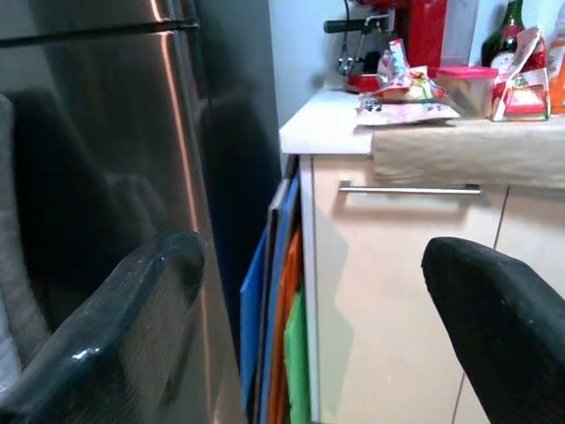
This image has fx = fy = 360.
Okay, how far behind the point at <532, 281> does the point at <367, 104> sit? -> It's 48.9 centimeters deeper.
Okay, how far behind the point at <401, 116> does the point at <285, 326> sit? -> It's 16.3 centimeters deeper.
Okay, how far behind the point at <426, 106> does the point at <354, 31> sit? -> It's 33.2 centimeters deeper.
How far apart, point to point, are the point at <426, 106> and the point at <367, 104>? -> Somewhere around 8.7 centimeters.
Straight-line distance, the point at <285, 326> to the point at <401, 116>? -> About 42.3 centimeters apart.
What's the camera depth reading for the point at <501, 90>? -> Close to 50.4 centimeters.
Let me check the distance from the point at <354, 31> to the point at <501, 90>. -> Looks like 45.5 centimeters.
